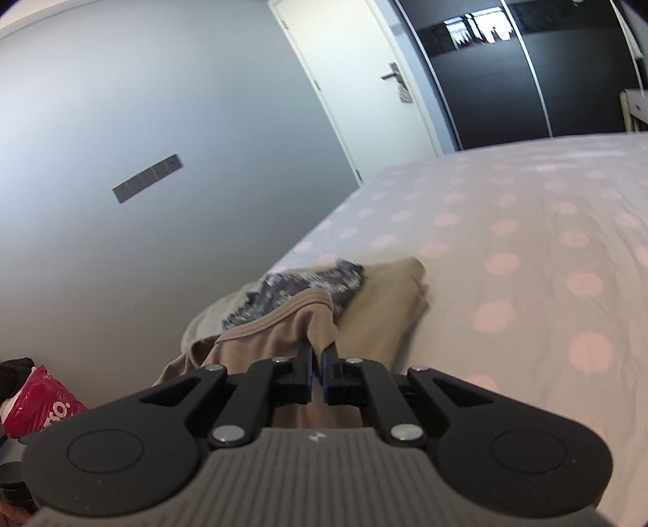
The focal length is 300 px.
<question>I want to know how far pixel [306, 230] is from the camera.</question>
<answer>2339 millimeters.</answer>
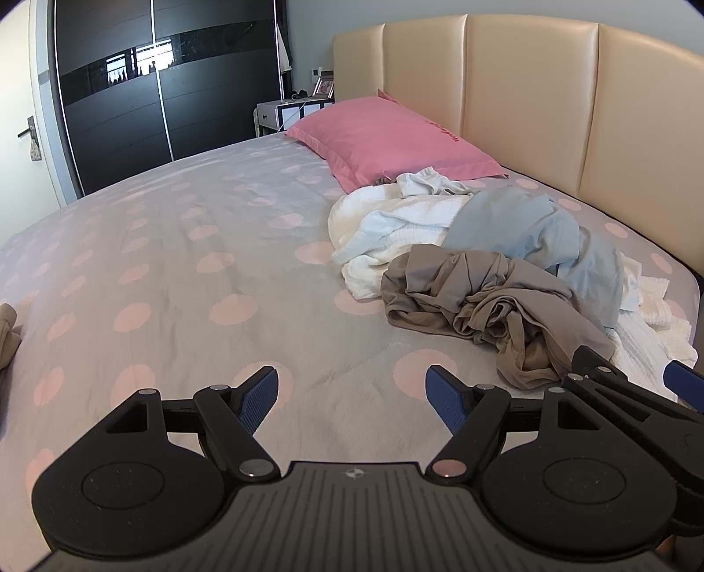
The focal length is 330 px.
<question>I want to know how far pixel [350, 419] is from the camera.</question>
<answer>315 millimeters.</answer>
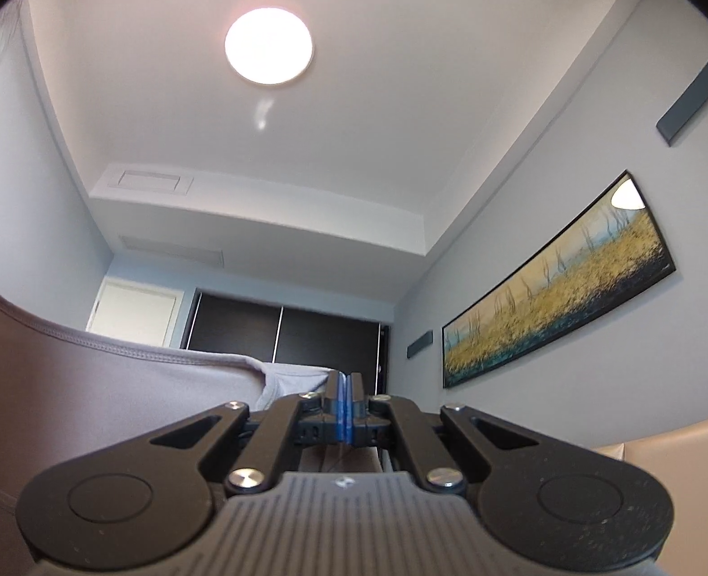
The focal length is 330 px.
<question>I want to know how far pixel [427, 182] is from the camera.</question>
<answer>2410 millimeters.</answer>
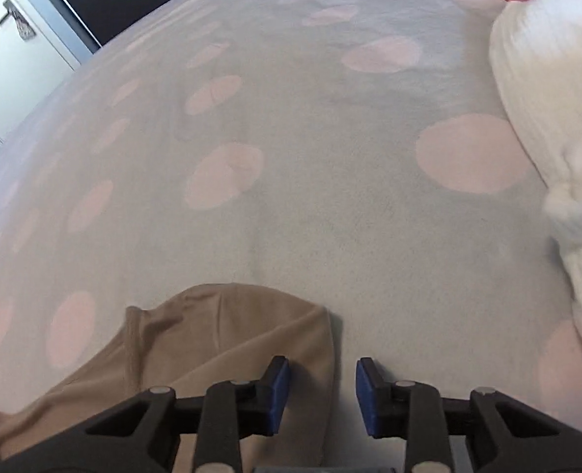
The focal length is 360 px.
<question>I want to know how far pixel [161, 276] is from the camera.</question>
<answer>255 millimeters.</answer>
